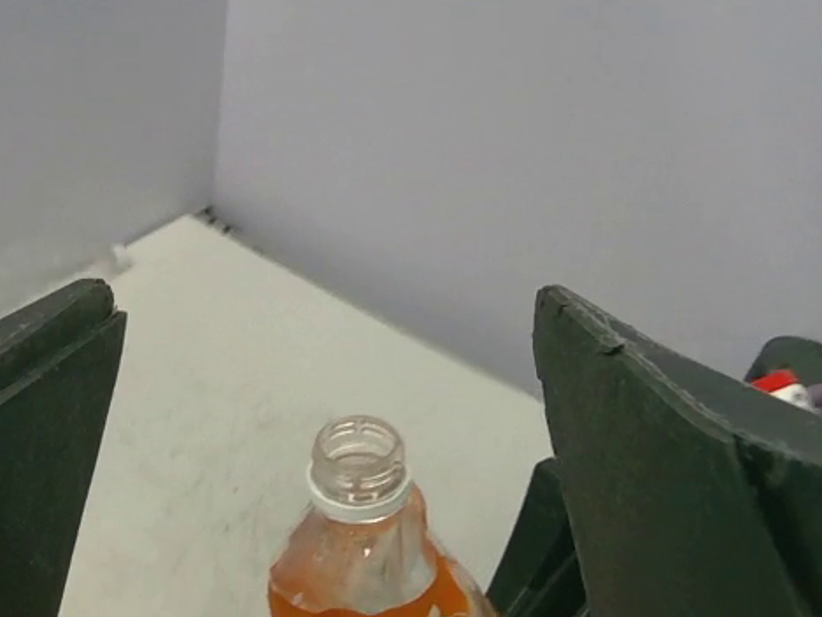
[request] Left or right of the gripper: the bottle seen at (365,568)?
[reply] Right
